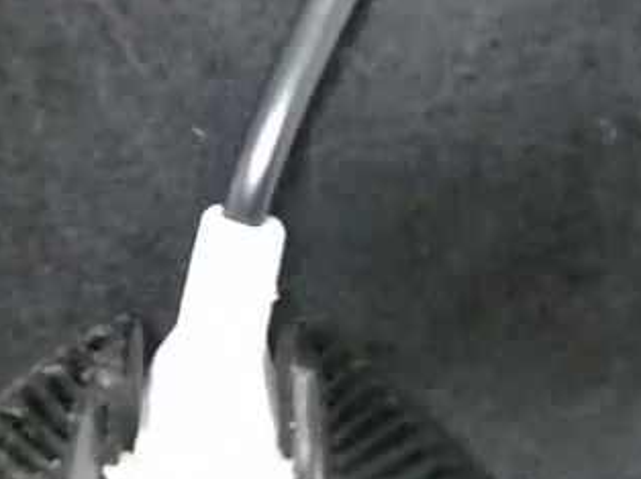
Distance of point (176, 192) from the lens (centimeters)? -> 11.0 centimeters
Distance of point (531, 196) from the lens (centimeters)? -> 11.3 centimeters
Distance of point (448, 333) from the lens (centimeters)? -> 12.3 centimeters
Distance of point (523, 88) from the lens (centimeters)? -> 10.6 centimeters
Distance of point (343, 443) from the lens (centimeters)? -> 10.4 centimeters
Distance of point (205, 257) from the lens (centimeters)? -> 11.1 centimeters
